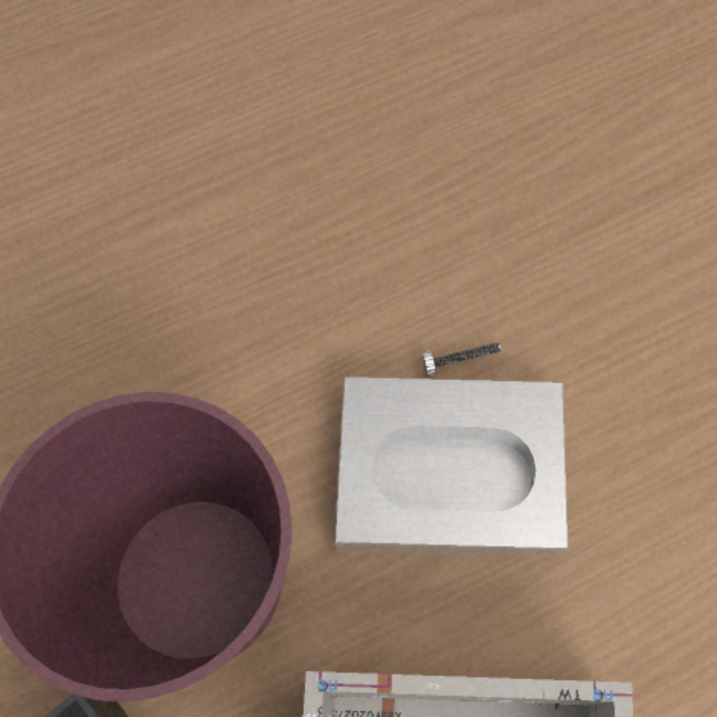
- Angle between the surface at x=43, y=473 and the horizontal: 80°
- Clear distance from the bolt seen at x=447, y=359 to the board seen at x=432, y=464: 0.006 meters
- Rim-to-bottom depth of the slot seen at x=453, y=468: 0.014 meters
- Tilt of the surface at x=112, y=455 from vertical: 10°
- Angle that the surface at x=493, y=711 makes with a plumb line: 90°
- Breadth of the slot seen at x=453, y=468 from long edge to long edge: 0.030 meters
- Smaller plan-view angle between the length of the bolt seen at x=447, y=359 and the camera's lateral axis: 13°
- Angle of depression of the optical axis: 68°
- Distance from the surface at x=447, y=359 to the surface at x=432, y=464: 0.041 meters
